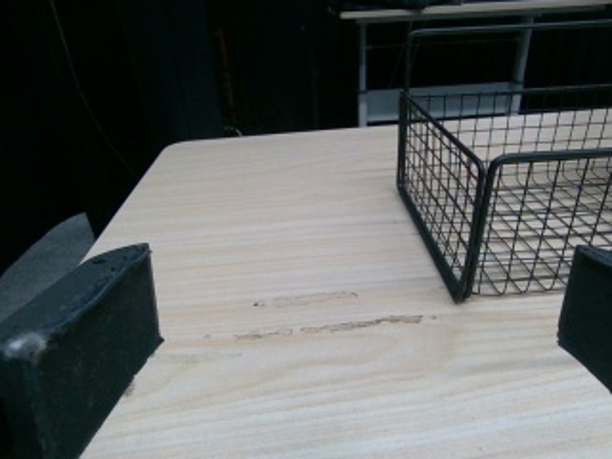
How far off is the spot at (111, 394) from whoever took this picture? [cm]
6.9 centimeters.
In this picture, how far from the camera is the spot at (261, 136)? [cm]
49.0 centimeters.
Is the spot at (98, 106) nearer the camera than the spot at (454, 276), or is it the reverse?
The spot at (454, 276).
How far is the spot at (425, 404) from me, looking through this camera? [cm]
16.5 centimeters.
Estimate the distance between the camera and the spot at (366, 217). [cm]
30.3 centimeters.
